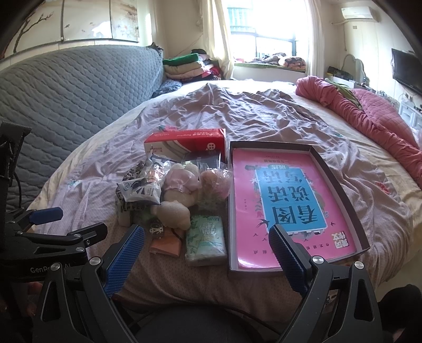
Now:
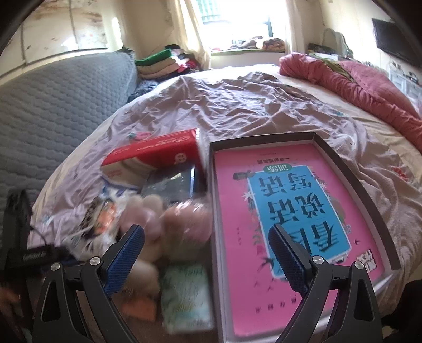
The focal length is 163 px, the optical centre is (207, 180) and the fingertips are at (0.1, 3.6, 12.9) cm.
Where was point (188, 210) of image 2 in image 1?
[219, 172]
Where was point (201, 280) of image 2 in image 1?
[218, 224]
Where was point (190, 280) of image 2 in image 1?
[210, 222]
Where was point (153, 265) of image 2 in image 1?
[188, 209]
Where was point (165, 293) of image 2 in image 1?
[191, 231]
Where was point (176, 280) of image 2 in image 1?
[201, 222]
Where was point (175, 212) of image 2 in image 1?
[211, 172]
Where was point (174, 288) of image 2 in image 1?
[199, 227]
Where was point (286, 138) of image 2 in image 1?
[288, 147]
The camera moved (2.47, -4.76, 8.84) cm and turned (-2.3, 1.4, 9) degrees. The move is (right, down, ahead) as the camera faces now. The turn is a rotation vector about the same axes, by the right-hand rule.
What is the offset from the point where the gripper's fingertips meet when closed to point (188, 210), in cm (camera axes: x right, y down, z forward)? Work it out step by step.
Same point in image 1: (219, 172)
Lens distortion: small
With the camera's turn undone = (219, 172) rotated by (2.3, -1.4, -9) degrees = (213, 164)
Shift in y = 164 − 210 = -46 px
Pixels from centre = 164 − 180 = -16 px
Depth = (focal length × move down − pixels from centre × move ahead) ÷ shift = (163 × (-4.76) − (-16) × 8.84) ÷ (-46) = (-775.88 − (-141.44)) ÷ (-46) = -634.44 ÷ (-46) = 13.8 cm
Right of the camera = (x − centre x) × depth ÷ focal length = (188 − 207) × 13.8 ÷ 163 = -1.6 cm
Down from the camera = (y − centre y) × depth ÷ focal length = (210 − 180) × 13.8 ÷ 163 = 2.5 cm
Offset = (right, down, depth) − fingertips = (-1.6, 2.5, 13.8) − (0.1, 3.6, 12.9) = (-1.7, -1.1, 0.9) cm
Is that point where the fingertips would close? maybe
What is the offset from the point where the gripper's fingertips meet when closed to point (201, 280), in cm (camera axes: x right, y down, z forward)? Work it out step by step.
Same point in image 1: (218, 224)
Lens distortion: too large to triangulate
Depth ≈ 13.8 cm
Right of the camera ≈ -0.6 cm
Down from the camera ≈ 9.7 cm
Offset = (right, down, depth) − fingertips = (-0.6, 9.7, 13.8) − (0.1, 3.6, 12.9) = (-0.7, 6.1, 0.9) cm
Is that point where the fingertips would close? no
